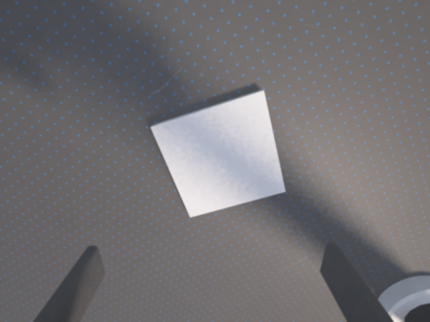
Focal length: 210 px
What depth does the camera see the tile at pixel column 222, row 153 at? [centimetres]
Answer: Around 18.7 cm.
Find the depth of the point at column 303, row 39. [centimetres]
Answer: Around 16.1 cm.
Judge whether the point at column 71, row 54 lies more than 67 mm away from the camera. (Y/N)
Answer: Y.
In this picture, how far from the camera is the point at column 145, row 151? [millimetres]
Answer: Around 195 mm.
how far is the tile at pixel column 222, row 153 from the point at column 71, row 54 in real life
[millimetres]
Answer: Around 140 mm.
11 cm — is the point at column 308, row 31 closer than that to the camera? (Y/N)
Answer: N.
